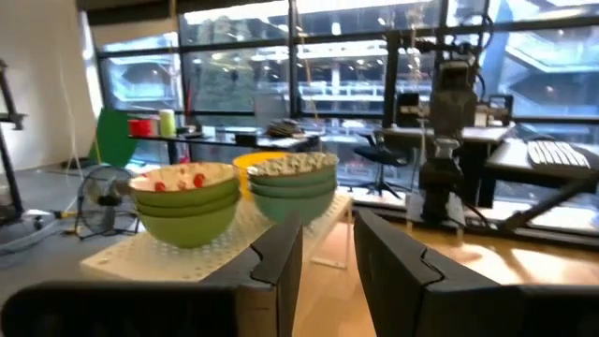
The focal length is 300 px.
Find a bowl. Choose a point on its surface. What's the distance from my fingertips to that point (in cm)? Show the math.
Where the fingertips would meet: pixel (330, 225), depth: about 11.0 cm
Bowl: pixel (188, 232), depth: about 31.2 cm
Ahead = object depth - fingertip depth = 31.2 - 11.0 = 20.2 cm
Right of the fingertips: about -12.8 cm
Down from the fingertips: about 4.4 cm
Distance = sqrt(ahead^2 + right^2 + down^2) = sqrt(20.2^2 + (-12.8)^2 + 4.4^2) = 24.3 cm
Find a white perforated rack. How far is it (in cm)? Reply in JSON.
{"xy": [140, 258], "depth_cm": 32.5}
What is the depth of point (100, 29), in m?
4.296
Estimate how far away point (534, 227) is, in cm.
66.4
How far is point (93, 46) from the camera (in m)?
4.416
